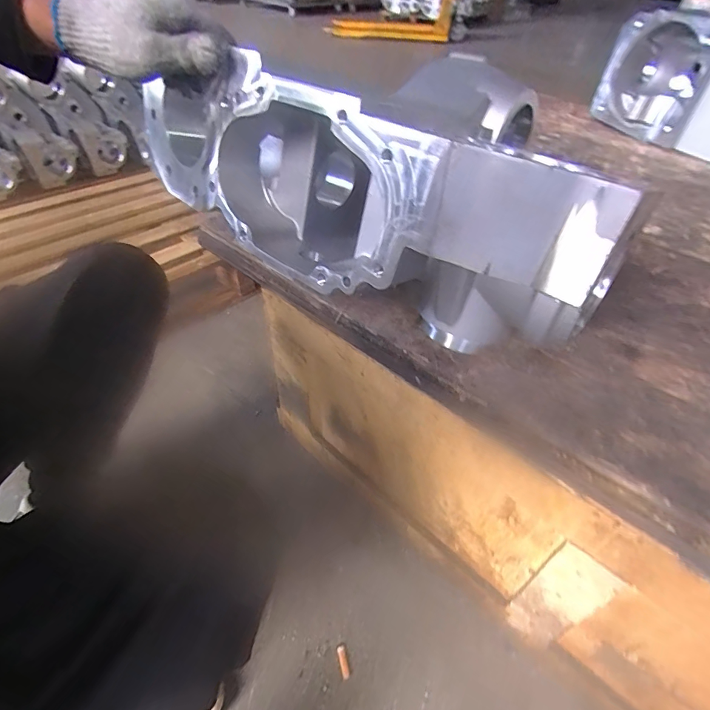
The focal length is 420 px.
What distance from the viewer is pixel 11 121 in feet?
4.052

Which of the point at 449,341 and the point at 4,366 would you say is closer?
the point at 449,341

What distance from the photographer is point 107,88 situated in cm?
135.6

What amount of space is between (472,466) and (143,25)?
0.530m

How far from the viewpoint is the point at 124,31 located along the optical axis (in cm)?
31.0

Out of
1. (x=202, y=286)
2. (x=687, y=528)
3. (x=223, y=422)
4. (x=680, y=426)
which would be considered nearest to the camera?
(x=687, y=528)

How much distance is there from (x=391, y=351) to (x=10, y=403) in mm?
566

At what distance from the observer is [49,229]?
1229 mm

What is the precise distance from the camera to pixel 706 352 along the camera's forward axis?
0.364 m

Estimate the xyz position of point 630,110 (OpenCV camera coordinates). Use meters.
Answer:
(0.565, -0.502, 0.854)

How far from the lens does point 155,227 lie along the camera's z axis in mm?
1201

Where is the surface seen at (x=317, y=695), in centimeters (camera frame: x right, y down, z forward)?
(-5.5, 49.3, 60.3)

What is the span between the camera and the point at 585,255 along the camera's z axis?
23.6cm

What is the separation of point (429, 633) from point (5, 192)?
1578 millimetres

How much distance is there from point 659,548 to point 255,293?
1056 millimetres

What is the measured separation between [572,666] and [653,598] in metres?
0.236

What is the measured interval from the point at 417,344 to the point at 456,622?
0.511 meters

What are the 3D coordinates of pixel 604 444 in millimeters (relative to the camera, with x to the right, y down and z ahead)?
(178, 64, 297)

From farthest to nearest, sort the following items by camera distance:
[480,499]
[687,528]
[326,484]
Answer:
[326,484] > [480,499] > [687,528]

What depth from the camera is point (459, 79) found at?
436 mm

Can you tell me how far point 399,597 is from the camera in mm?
680

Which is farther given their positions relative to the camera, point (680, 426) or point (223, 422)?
point (223, 422)
